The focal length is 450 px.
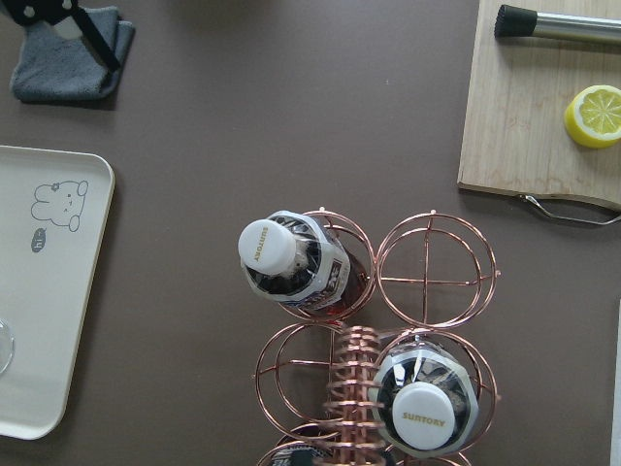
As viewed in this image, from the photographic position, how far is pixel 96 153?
52.4 centimetres

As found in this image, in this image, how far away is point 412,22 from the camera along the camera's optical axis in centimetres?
52.0

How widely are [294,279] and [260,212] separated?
0.210 metres

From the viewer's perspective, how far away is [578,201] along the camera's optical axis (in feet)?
1.523

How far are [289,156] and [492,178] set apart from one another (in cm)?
21.6

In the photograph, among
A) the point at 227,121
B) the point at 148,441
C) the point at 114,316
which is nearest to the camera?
the point at 148,441

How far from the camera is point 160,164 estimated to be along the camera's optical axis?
0.514 metres

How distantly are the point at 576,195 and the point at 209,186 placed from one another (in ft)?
1.263

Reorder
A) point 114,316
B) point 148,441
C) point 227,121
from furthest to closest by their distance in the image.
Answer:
point 227,121, point 114,316, point 148,441

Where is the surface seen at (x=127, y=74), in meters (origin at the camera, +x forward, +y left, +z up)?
(0.542, 0.220, 0.194)

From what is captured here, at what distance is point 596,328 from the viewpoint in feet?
1.434

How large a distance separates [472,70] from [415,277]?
237 millimetres

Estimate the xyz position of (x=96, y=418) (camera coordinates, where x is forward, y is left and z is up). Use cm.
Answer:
(46.3, 22.1, -18.9)

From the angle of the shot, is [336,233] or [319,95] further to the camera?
[319,95]

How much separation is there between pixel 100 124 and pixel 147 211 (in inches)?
4.95

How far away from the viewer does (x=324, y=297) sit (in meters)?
0.328

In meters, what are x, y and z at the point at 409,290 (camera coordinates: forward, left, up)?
(0.460, -0.101, -0.056)

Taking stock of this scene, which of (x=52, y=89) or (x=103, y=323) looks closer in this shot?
(x=103, y=323)

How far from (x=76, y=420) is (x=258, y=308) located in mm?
221

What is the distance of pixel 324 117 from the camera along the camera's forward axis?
50.7 centimetres

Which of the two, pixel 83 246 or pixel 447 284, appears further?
pixel 83 246

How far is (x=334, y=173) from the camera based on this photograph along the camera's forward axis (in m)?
0.493

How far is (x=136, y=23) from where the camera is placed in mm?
556
